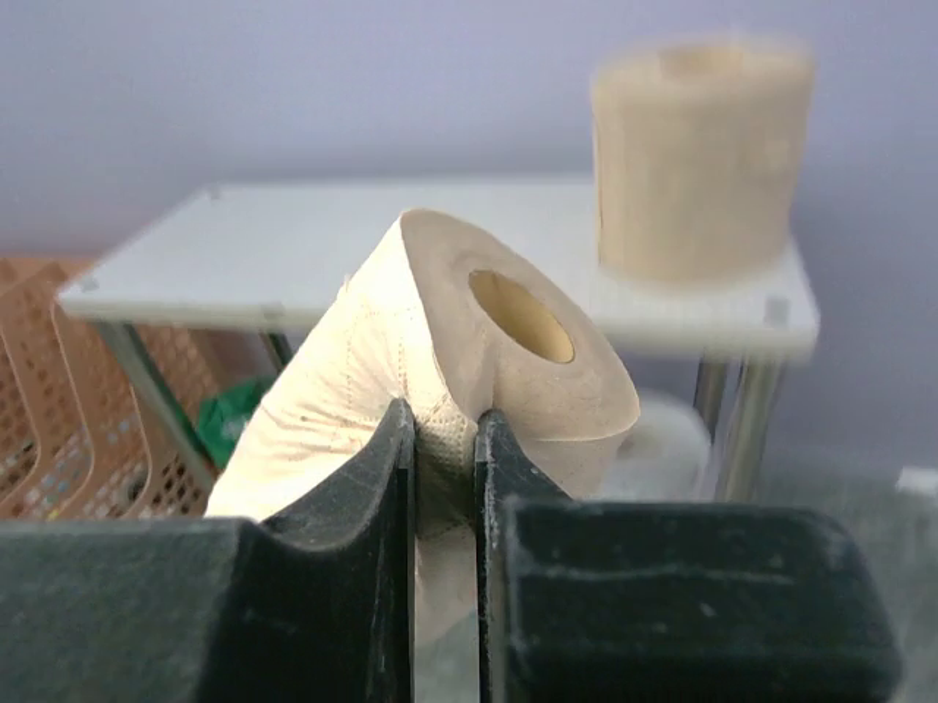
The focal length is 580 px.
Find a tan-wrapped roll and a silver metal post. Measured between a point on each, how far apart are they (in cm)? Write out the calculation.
Tan-wrapped roll: at (698, 123), depth ≈ 28.3 cm
Silver metal post: at (759, 380), depth ≈ 34.1 cm
Gap across the image ≈ 14.3 cm
Depth gap = 34.1 - 28.3 = 5.8 cm
Straight-line distance = sqrt(gap across the image^2 + depth gap^2) = sqrt(14.3^2 + 5.8^2) = 15.4 cm
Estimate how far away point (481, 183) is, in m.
0.493
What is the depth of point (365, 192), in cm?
50.6
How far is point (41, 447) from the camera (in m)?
0.667
